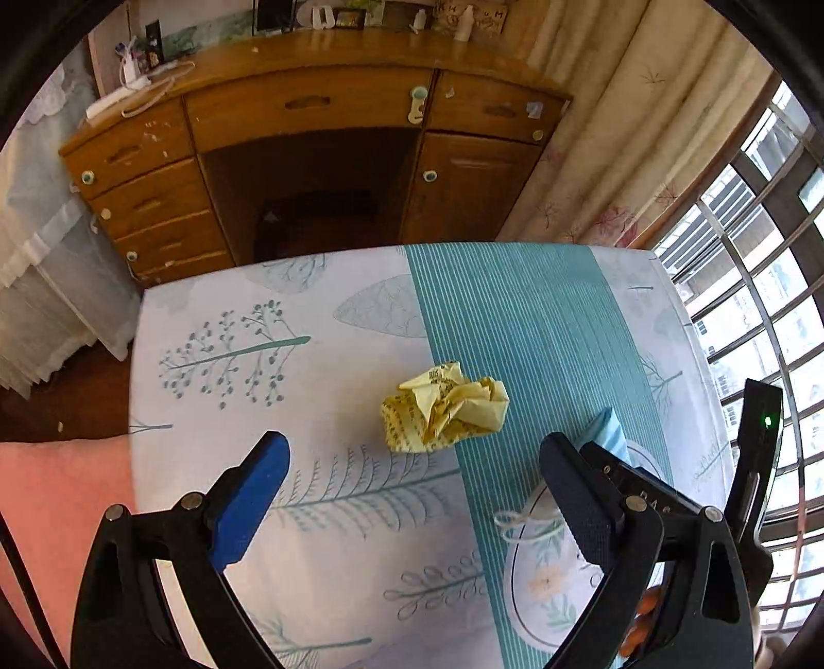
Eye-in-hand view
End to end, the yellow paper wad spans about 3.0 inches.
